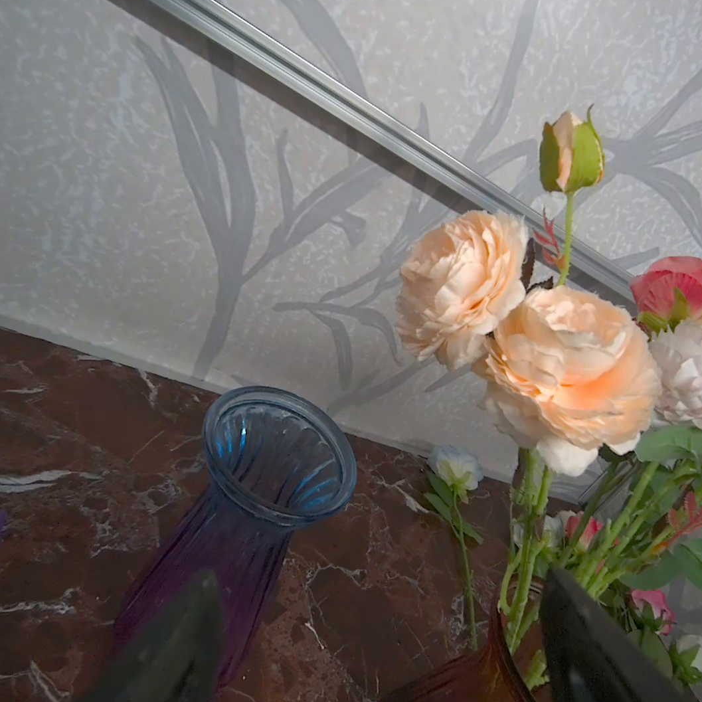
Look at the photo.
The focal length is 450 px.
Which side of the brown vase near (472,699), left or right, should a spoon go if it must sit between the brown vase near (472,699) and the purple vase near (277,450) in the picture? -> left
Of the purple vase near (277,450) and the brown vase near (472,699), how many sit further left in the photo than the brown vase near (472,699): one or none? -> one
